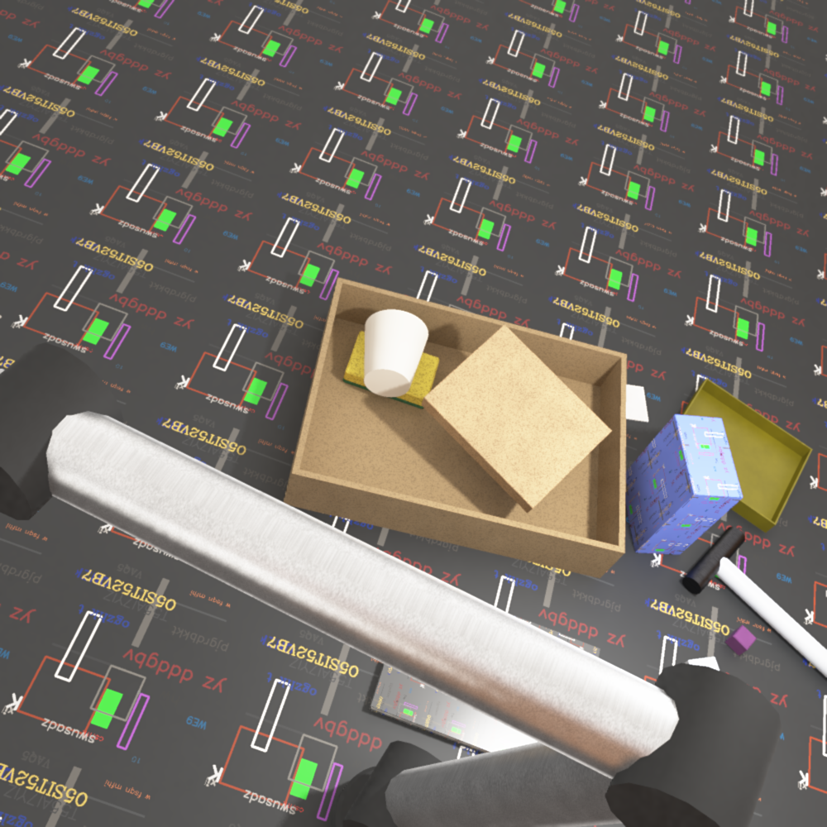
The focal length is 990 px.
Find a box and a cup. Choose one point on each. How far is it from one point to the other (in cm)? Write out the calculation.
Box: at (681, 485), depth ≈ 115.8 cm
Cup: at (392, 351), depth ≈ 123.7 cm
Offset across the image ≈ 37.5 cm
Depth offset = 123.7 − 115.8 = 7.9 cm
Total distance = √(offset across the image² + depth offset²) = √(37.5² + 7.9²) = 38.3 cm
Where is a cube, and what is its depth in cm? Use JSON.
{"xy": [740, 640], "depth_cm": 119.9}
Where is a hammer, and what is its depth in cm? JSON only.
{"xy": [751, 595], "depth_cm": 123.9}
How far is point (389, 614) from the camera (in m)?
0.585
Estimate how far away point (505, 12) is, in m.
1.821
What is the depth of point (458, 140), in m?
1.600
